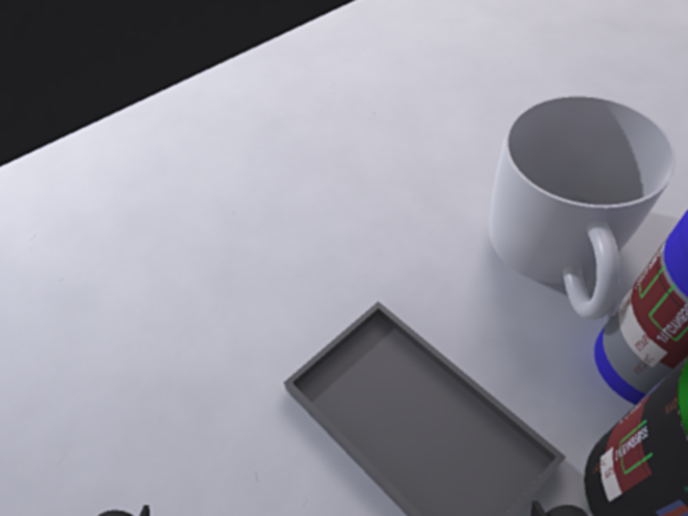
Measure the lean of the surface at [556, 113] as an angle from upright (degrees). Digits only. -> 0
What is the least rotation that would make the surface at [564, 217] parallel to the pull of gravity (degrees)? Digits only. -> 0
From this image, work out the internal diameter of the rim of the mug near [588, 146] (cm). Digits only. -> 8.2
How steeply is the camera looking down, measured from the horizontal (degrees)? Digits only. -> 54
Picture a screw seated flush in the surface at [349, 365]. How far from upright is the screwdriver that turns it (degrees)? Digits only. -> 0
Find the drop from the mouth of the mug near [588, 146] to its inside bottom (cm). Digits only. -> 7.1
